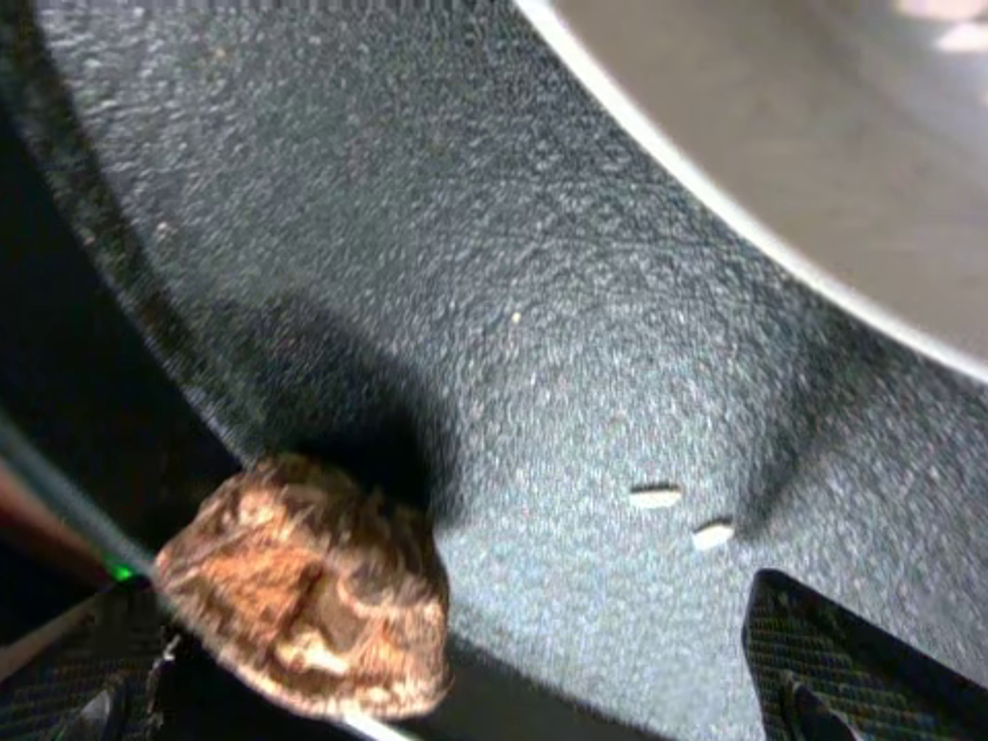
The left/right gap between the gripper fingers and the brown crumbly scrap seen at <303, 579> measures 2cm left.
